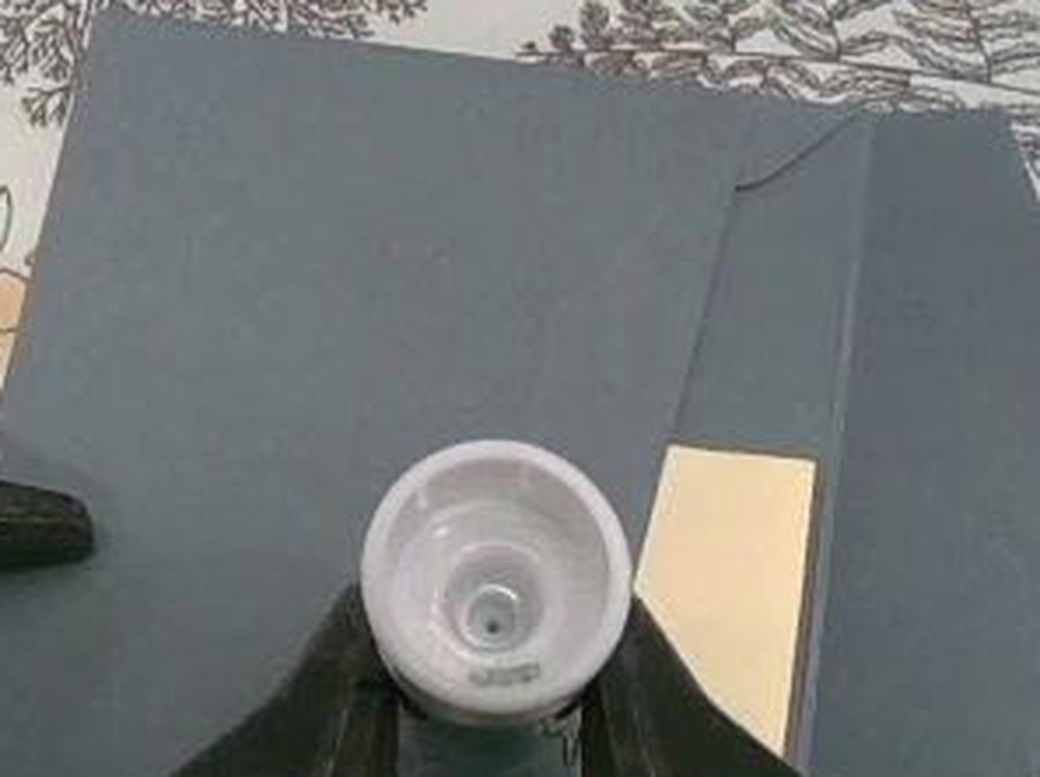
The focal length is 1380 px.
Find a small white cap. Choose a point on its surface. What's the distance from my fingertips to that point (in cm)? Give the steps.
Where the fingertips would meet: pixel (499, 623), depth ≈ 14.9 cm
Small white cap: pixel (498, 579), depth ≈ 10.1 cm
Forward = object depth − fingertip depth = 10.1 − 14.9 = -4.8 cm
Right of the fingertips ≈ 0.0 cm
Down from the fingertips ≈ -0.9 cm
Distance = √(forward² + right² + down²) = √((-4.8)² + 0.0² + (-0.9)²) = 4.9 cm
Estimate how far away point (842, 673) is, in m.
0.171
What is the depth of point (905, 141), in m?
0.189
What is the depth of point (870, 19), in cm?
19.4
